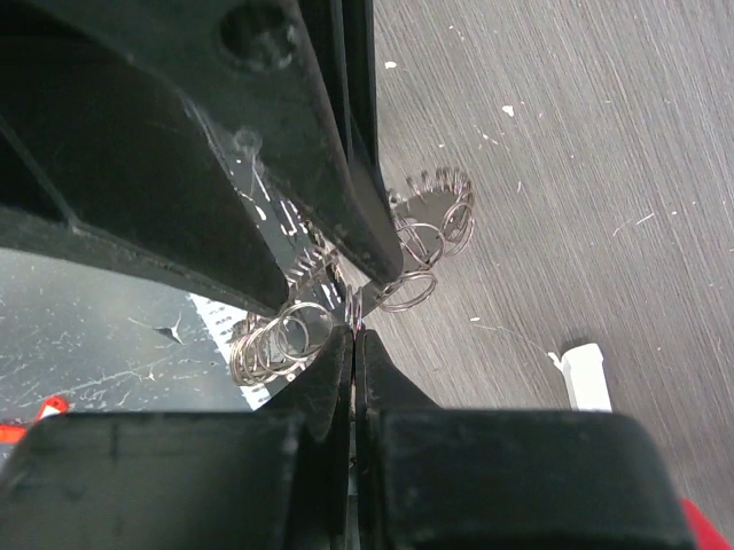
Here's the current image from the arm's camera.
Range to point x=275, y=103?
I'd say 6.0 cm.
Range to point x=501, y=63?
I'd say 37.2 cm.
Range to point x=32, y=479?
I'd say 3.2 cm.
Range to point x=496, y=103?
I'd say 37.8 cm.
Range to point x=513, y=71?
I'd say 37.3 cm.
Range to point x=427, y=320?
I'd say 41.9 cm.
